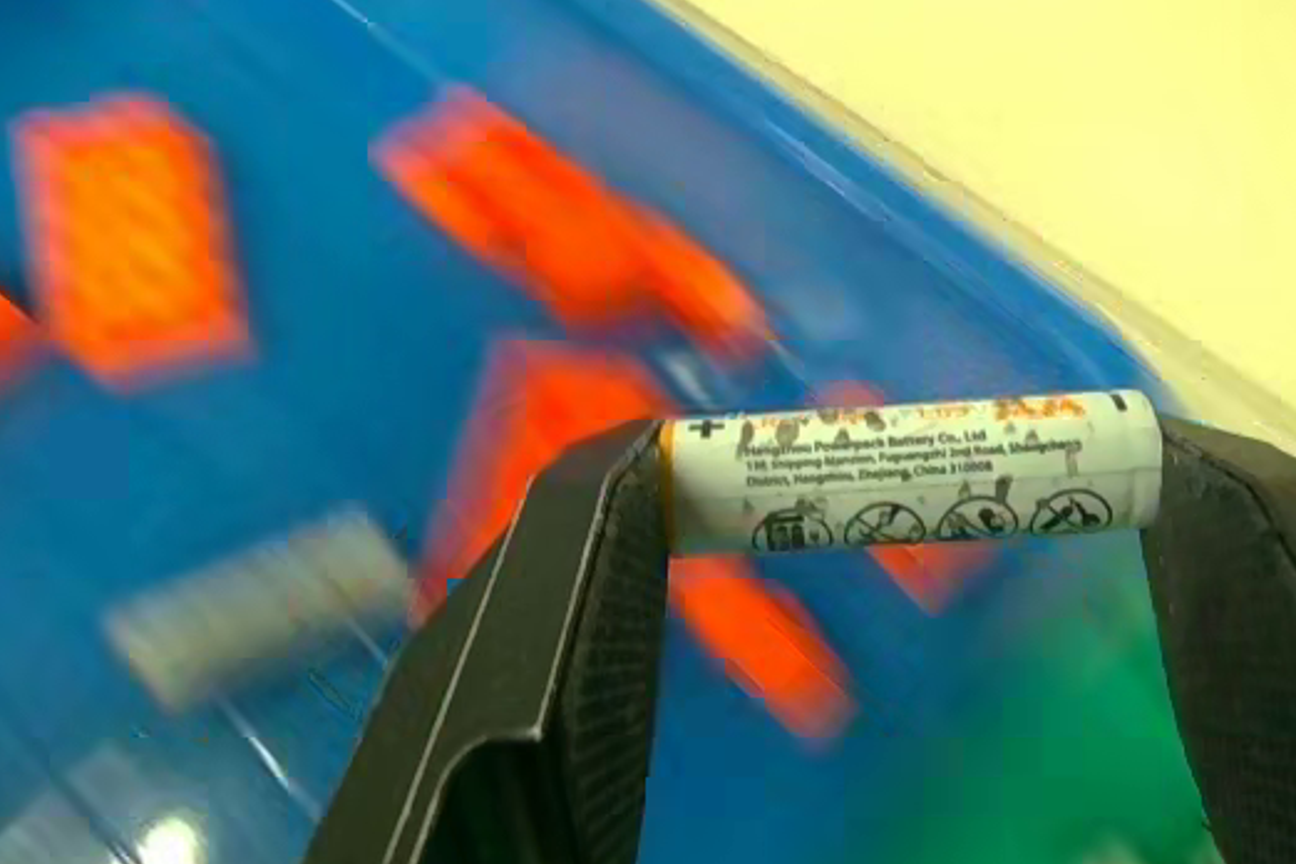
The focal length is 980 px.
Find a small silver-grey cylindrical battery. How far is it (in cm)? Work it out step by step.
Location: (909, 472)
Opposite edges: (668, 489), (1164, 457)
Apparent span = √((1164 - 668)² + (489 - 457)²) = 497 px
Physical span ≈ 4.6 cm
Depth = focal length · physical span / apparent span = 980 · 4.6 / 497 = 9.1 cm
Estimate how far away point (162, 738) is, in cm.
16.5
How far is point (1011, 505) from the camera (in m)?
0.094
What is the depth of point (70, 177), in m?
0.216
